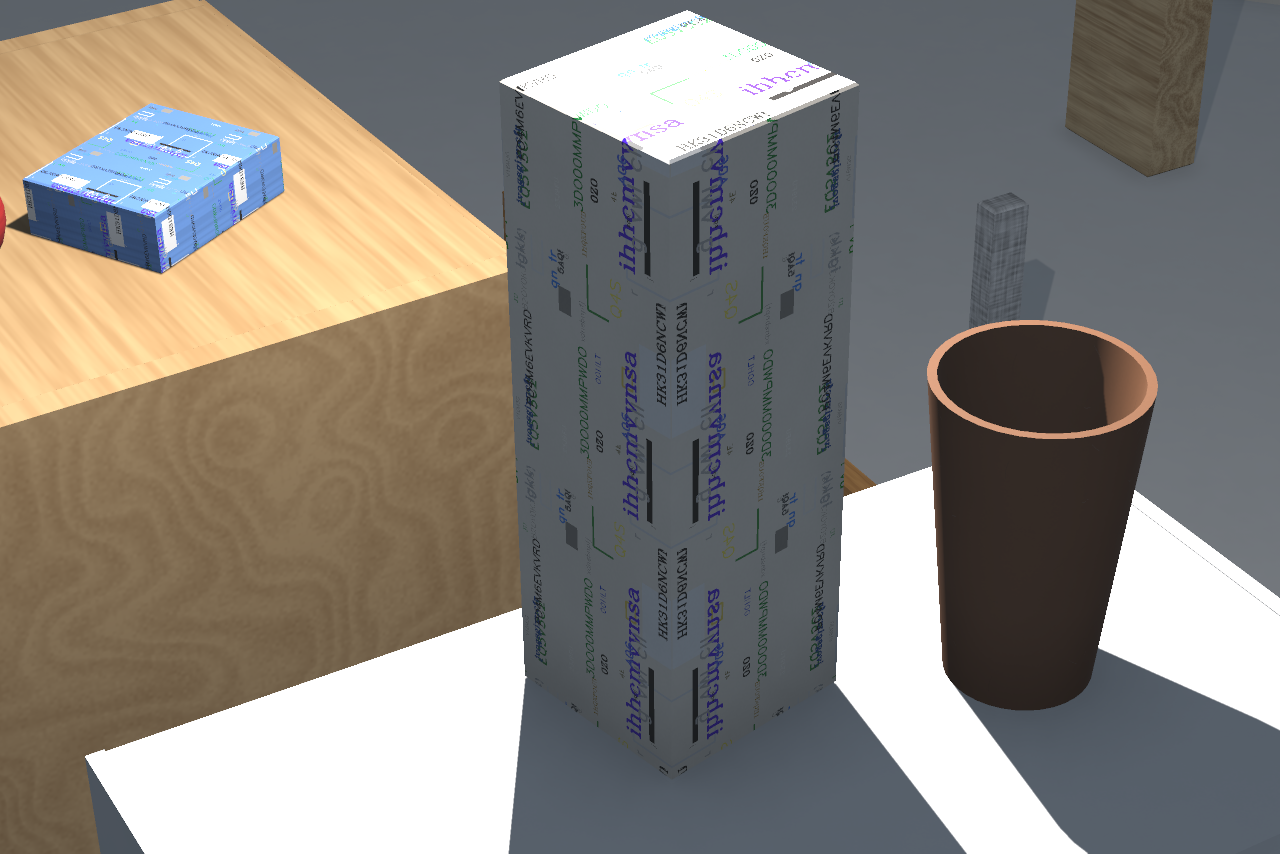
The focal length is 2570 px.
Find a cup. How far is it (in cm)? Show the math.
Position in the image: (1031, 501)
Edges: (1039, 320), (1059, 704)
Apparent size = √((1059 - 1039)² + (704 - 320)²) = 385 px
True size ≈ 12.0 cm
Distance = focal length · true size / apparent size = 2570 · 12.0 / 385 = 80.1 cm
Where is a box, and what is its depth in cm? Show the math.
Position in the image: (154, 187)
Edges: (62, 243), (254, 130)
Apparent size = √((254 - 62)² + (243 - 130)²) = 223 px
True size ≈ 10.3 cm
Distance = focal length · true size / apparent size = 2570 · 10.3 / 223 = 118.7 cm
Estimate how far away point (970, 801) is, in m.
0.77
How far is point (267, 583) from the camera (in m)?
1.14
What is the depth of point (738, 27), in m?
4.49
